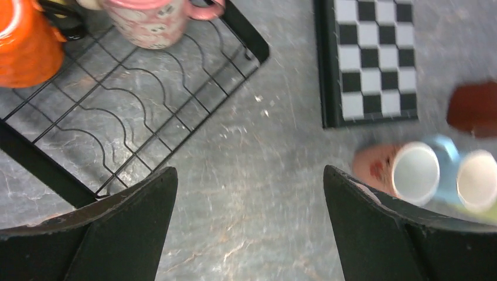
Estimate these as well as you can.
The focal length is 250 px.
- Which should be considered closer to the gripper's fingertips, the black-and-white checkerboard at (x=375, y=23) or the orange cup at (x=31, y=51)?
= orange cup
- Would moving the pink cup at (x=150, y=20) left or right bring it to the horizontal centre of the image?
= right
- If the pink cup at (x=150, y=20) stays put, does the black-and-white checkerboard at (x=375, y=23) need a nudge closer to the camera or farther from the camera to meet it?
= closer
